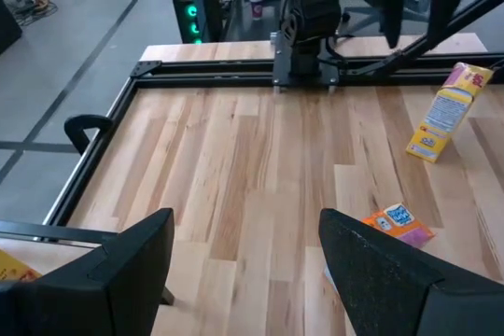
### Quick one: depth of the yellow box at pixel x=450, y=112? Reply in plain English.
38.9 cm, roughly.

### Measure the width of the yellow box at pixel x=450, y=112 from the image. Reply in plain English.
Probably around 4.5 cm.

